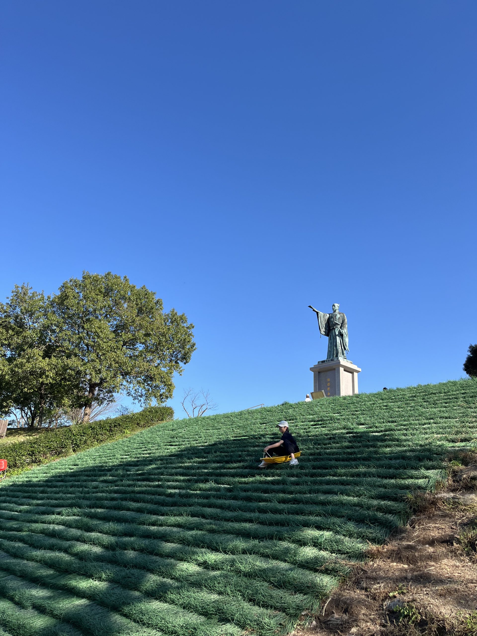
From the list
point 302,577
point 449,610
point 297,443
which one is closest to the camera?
point 449,610

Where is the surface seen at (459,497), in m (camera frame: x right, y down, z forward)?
(2.30, 1.87, 4.54)

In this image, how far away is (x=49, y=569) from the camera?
4.65 m

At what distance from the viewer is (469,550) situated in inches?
139

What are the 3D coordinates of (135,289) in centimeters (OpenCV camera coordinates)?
(-564, -154, 2384)

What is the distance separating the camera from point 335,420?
33.0 ft

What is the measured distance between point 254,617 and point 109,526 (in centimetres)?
295

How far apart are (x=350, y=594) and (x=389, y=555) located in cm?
62

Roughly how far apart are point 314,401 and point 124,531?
8.97 meters

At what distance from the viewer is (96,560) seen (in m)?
4.57

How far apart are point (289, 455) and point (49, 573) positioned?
12.2ft

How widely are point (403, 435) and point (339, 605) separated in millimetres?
4835

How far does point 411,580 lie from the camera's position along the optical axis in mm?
3289

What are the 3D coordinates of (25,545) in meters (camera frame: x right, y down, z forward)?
(-2.78, 2.97, 5.69)

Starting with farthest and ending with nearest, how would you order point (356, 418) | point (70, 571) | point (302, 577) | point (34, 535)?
point (356, 418) → point (34, 535) → point (70, 571) → point (302, 577)

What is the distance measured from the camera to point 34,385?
1984cm

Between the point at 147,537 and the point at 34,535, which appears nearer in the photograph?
the point at 147,537

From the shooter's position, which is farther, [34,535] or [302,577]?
[34,535]

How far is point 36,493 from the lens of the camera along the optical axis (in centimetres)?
911

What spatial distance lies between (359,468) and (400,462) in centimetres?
56

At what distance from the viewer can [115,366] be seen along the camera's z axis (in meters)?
20.5

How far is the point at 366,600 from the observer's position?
3.17 meters

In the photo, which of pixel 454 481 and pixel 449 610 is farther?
pixel 454 481
